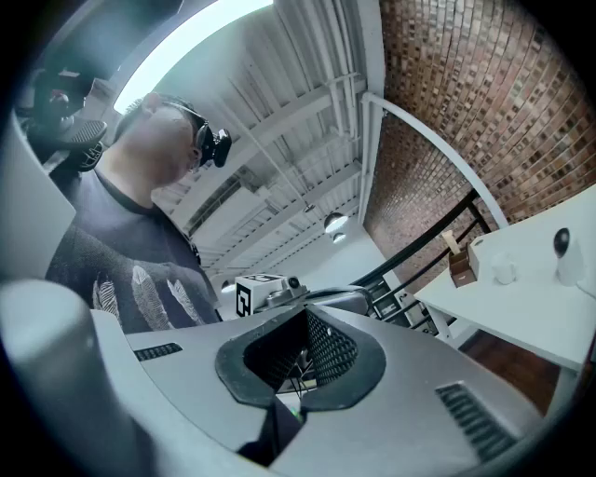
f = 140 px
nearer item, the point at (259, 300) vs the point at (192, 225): the point at (259, 300)
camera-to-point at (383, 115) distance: 129 cm
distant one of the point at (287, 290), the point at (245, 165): the point at (245, 165)
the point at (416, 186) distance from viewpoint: 161 cm
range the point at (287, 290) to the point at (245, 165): 205 cm
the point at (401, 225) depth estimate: 267 cm
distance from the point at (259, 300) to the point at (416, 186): 235 cm
